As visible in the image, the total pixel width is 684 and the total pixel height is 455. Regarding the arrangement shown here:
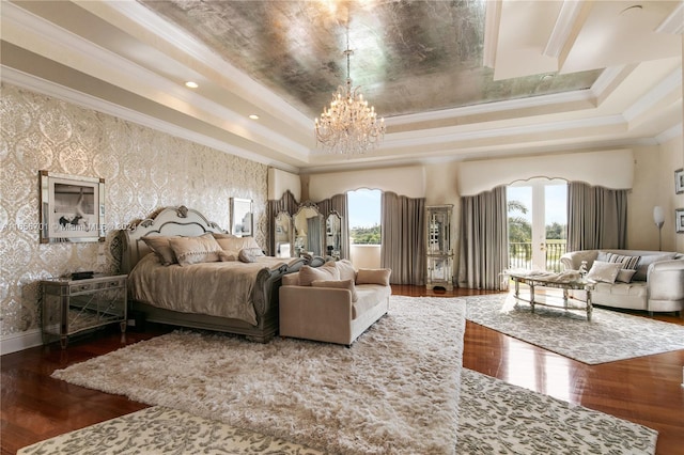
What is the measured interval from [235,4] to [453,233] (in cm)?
539

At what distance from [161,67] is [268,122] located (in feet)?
6.25

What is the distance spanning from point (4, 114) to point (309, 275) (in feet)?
11.0

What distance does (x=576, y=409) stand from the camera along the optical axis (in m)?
2.23

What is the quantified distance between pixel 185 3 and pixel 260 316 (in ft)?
9.95

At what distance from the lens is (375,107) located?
225 inches

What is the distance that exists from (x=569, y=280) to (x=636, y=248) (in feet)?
8.60

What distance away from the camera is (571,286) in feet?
14.1

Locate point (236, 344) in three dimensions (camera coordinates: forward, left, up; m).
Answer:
(3.44, 1.09, -1.21)

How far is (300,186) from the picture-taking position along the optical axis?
8.26m

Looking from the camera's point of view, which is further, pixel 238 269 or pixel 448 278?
pixel 448 278

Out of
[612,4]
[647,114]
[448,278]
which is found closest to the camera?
[612,4]

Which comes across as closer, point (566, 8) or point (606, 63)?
point (566, 8)

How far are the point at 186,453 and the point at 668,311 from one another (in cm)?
589

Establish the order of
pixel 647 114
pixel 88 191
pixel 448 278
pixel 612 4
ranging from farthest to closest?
pixel 448 278, pixel 647 114, pixel 88 191, pixel 612 4

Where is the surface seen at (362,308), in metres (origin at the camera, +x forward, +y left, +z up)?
(3.56, -0.22, -0.87)

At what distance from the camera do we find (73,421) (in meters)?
2.14

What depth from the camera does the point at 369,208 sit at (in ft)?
25.8

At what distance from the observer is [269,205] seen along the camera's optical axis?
7.20m

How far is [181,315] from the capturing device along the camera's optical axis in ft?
12.7

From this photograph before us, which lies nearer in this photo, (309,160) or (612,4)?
(612,4)

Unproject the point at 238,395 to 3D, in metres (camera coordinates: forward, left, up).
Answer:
(2.38, 0.74, -1.21)

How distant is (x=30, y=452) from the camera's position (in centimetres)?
183
